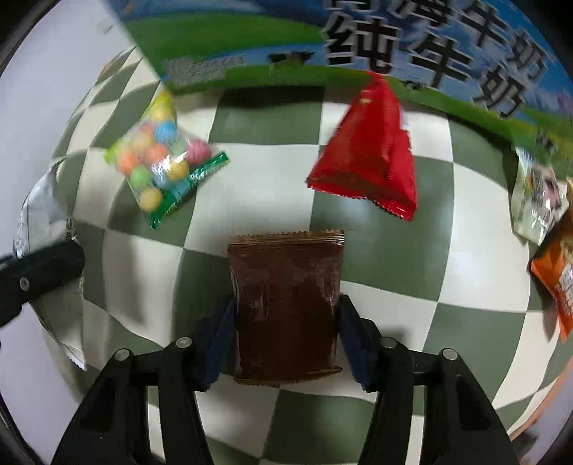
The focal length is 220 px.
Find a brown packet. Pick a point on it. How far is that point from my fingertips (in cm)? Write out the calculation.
Where the fingertips would meet: pixel (286, 303), depth ≈ 12.9 cm
Brown packet: pixel (285, 278), depth ≈ 10.5 cm
Forward = object depth - fingertip depth = 10.5 - 12.9 = -2.4 cm
Right of the fingertips ≈ -0.1 cm
Down from the fingertips ≈ -1.9 cm
Total distance = sqrt(forward^2 + right^2 + down^2) = sqrt((-2.4)^2 + (-0.1)^2 + (-1.9)^2) = 3.1 cm
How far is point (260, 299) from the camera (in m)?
0.105
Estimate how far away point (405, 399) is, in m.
0.045
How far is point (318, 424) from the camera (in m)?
0.108
